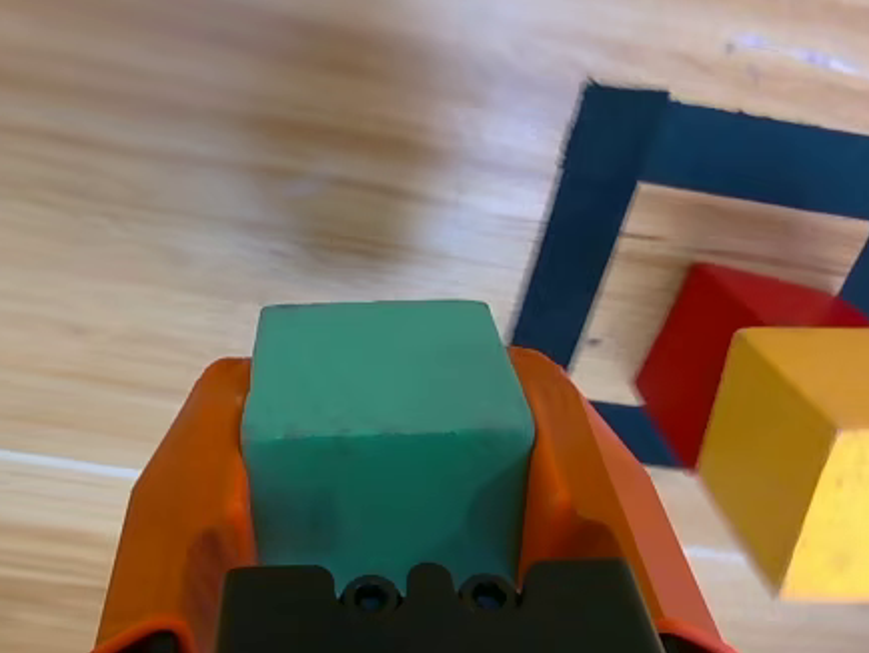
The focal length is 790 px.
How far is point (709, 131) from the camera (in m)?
0.185
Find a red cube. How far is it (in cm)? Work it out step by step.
Pixel: (685, 349)
Edges: (642, 406), (796, 284)
Size in the image = √((796 − 642)² + (406 − 284)²) = 196 px
Real size ≈ 4.9 cm
Distance from the camera = focal length × real size ÷ size in the image = 790 × 4.9 ÷ 196 = 19.8 cm
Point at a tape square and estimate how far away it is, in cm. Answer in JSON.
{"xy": [749, 171], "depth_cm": 19.0}
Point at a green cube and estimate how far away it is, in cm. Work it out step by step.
Pixel: (383, 435)
Edges: (243, 448), (531, 442)
Size in the image = √((531 − 243)² + (448 − 442)²) = 288 px
Real size ≈ 4.2 cm
Distance from the camera = focal length × real size ÷ size in the image = 790 × 4.2 ÷ 288 = 11.5 cm
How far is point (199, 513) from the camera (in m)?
0.102
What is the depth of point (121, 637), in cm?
8.7
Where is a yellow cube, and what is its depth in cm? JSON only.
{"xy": [841, 455], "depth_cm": 13.3}
